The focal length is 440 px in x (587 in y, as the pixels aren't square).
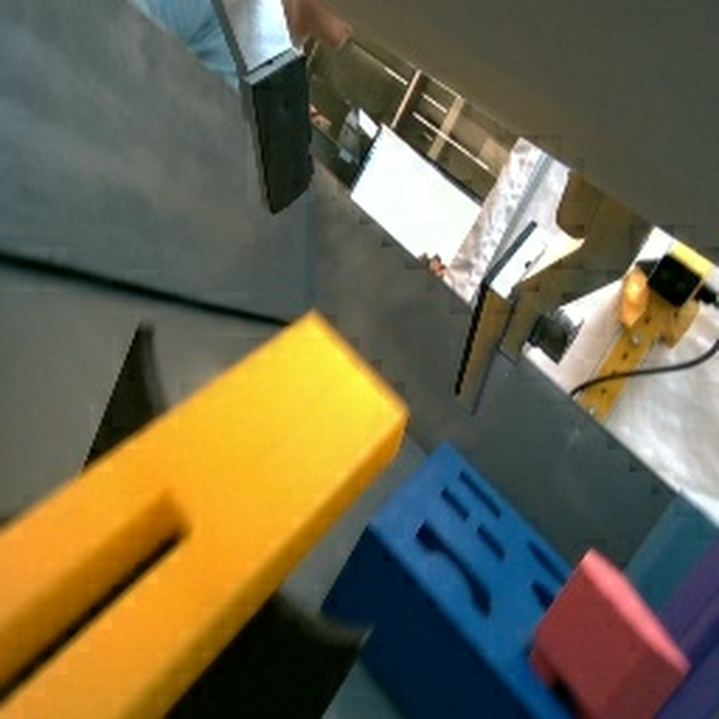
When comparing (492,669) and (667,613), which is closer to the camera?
(492,669)

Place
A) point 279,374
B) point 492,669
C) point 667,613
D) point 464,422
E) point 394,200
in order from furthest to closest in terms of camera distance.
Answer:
point 394,200
point 464,422
point 667,613
point 492,669
point 279,374

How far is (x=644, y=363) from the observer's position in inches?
21.34

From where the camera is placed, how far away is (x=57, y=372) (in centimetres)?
24.3

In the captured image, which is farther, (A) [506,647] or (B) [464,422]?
(B) [464,422]

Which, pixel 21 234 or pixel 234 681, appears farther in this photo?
pixel 21 234

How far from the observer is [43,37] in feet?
1.039

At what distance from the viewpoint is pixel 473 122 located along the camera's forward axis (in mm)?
3801

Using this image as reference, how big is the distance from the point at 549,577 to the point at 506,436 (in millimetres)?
186

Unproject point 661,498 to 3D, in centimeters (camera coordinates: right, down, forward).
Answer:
(32.7, 11.0, 45.8)

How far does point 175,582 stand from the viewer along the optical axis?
114 mm

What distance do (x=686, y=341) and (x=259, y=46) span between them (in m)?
0.612

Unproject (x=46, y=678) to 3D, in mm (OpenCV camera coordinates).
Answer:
(-69, 54, 99)

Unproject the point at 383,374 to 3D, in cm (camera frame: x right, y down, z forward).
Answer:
(4.2, 1.5, 58.3)

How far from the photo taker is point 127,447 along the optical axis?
0.435 feet

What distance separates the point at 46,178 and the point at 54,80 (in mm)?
62

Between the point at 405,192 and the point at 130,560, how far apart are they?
9.129 feet

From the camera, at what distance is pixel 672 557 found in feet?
1.076

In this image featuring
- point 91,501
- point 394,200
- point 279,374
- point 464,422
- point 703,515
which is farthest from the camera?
point 394,200

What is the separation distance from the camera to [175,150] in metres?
0.419

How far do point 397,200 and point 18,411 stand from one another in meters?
2.718

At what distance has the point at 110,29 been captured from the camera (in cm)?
37.1

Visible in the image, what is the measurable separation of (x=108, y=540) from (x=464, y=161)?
405.6 centimetres
